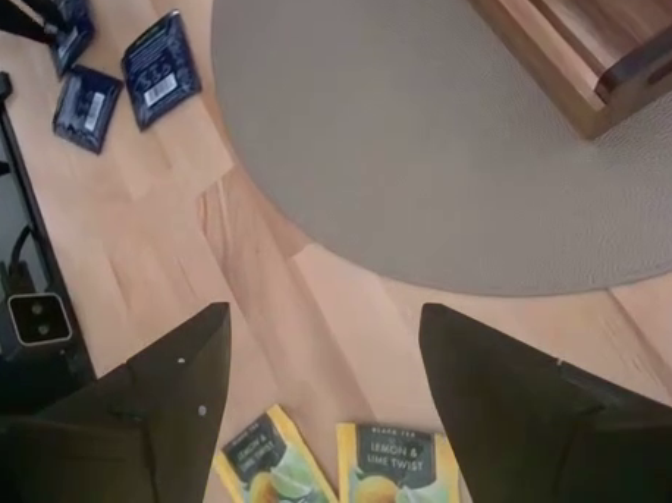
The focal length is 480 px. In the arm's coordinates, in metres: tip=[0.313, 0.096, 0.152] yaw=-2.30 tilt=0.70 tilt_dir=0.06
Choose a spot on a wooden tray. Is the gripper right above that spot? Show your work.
Wooden tray: at (611, 35)
Where the gripper would land: (467, 308)
Offset right in the picture ≈ 0.071 m
Offset up in the picture ≈ 0.125 m
Picture right, in the arm's axes = (cos(yaw), sin(yaw)) = (cos(-2.30), sin(-2.30)) = (-0.666, -0.746)
Picture up, in the arm's axes = (-sin(yaw), cos(yaw)) = (0.746, -0.666)
Move = offset right * picture right + offset up * picture up = 0.071 * (-0.666, -0.746) + 0.125 * (0.746, -0.666) = (0.046, -0.136) m
Goal = tip + move = (0.313, 0.096) + (0.046, -0.136) = (0.359, -0.040) m
Length of the move = sqrt(0.046^2 + (-0.136)^2) = 0.144 m
Lined up (within 0.02 m)? 0.144 >= 0.02, so no
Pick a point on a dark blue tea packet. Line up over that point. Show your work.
Dark blue tea packet: at (162, 76)
Where the gripper would land: (467, 308)
Offset right in the picture ≈ -0.213 m
Offset up in the picture ≈ 0.173 m
Picture right, in the arm's axes = (cos(yaw), sin(yaw)) = (cos(-2.30), sin(-2.30)) = (-0.666, -0.746)
Picture up, in the arm's axes = (-sin(yaw), cos(yaw)) = (0.746, -0.666)
Move = offset right * picture right + offset up * picture up = -0.213 * (-0.666, -0.746) + 0.173 * (0.746, -0.666) = (0.271, 0.044) m
Goal = tip + move = (0.313, 0.096) + (0.271, 0.044) = (0.584, 0.140) m
Length of the move = sqrt(0.271^2 + 0.044^2) = 0.275 m
Lined up already (within 0.02 m)? 0.275 >= 0.02, so no
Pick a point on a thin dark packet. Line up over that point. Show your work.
Thin dark packet: at (74, 40)
Where the gripper would land: (467, 308)
Offset right in the picture ≈ -0.316 m
Offset up in the picture ≈ 0.232 m
Picture right, in the arm's axes = (cos(yaw), sin(yaw)) = (cos(-2.30), sin(-2.30)) = (-0.666, -0.746)
Picture up, in the arm's axes = (-sin(yaw), cos(yaw)) = (0.746, -0.666)
Move = offset right * picture right + offset up * picture up = -0.316 * (-0.666, -0.746) + 0.232 * (0.746, -0.666) = (0.384, 0.081) m
Goal = tip + move = (0.313, 0.096) + (0.384, 0.081) = (0.697, 0.177) m
Length of the move = sqrt(0.384^2 + 0.081^2) = 0.392 m
Lined up already (within 0.02 m)? 0.392 >= 0.02, so no
